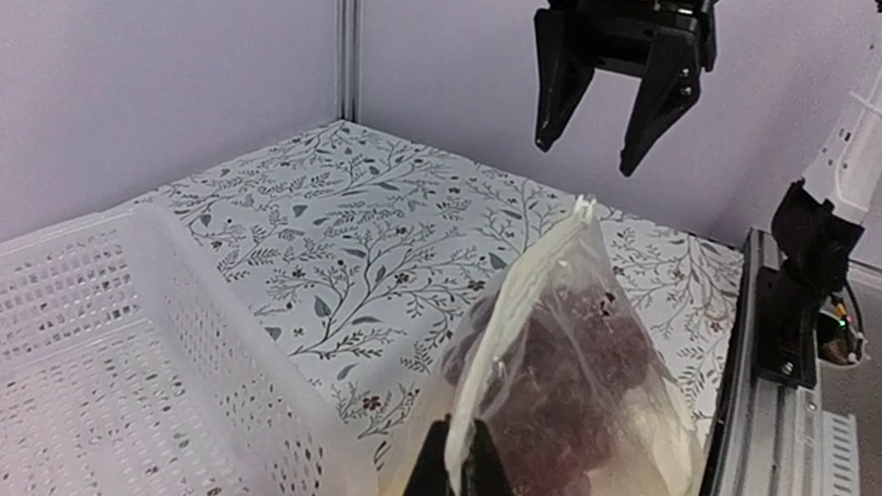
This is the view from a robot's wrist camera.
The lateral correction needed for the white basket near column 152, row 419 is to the left.
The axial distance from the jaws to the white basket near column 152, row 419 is 5.3 inches.
